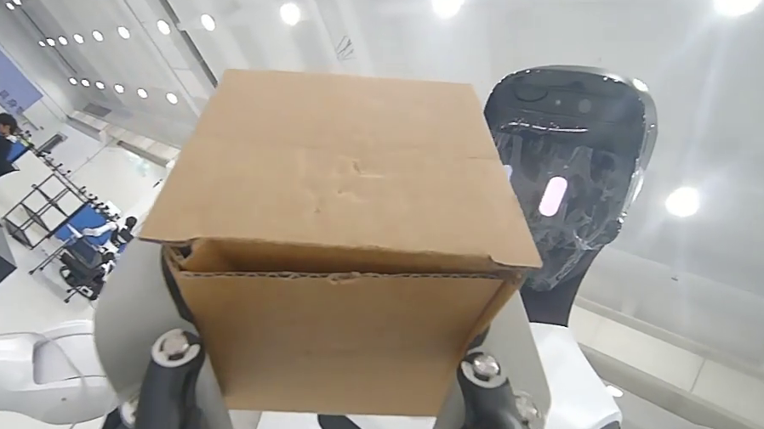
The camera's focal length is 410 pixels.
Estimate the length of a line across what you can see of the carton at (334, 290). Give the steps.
True size ≈ 10.8 cm
Edges: (330, 412), (343, 75)
Size in pixels = √((343 - 330)² + (412 - 75)²) = 337 px
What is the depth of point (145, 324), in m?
0.09
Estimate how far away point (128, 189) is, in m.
7.05
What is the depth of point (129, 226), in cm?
664.6
